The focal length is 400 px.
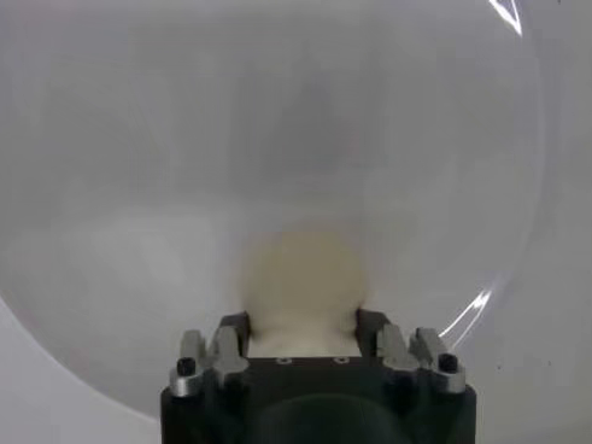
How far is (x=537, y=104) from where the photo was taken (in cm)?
24.5

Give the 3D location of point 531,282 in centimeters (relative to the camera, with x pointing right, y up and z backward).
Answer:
(16.5, -4.3, -28.3)

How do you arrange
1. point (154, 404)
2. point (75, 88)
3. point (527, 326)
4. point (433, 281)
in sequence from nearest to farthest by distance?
point (75, 88) → point (154, 404) → point (433, 281) → point (527, 326)

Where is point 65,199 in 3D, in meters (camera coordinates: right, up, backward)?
(-0.119, 0.011, -0.202)

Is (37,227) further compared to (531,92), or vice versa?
(531,92)

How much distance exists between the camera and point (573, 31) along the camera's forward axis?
0.891ft

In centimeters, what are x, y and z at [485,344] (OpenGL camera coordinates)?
(13.2, -8.6, -28.0)

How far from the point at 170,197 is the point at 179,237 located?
22 millimetres

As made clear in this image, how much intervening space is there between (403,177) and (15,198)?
21.3 centimetres

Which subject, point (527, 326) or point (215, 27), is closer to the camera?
point (215, 27)

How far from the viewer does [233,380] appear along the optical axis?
150 mm

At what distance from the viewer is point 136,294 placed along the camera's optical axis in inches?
8.57

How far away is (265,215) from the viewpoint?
0.231m

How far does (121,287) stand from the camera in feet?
0.705

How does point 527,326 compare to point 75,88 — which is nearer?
point 75,88

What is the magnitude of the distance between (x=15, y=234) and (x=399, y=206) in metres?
0.213

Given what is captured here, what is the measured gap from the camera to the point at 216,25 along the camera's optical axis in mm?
213

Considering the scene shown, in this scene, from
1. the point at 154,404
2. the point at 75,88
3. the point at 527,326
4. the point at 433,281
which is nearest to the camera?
the point at 75,88

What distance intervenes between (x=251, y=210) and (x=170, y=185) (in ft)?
0.153

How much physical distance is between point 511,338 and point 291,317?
0.169 m

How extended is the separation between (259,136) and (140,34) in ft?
0.263

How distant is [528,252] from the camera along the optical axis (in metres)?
0.276

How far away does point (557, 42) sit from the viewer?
27.0 cm
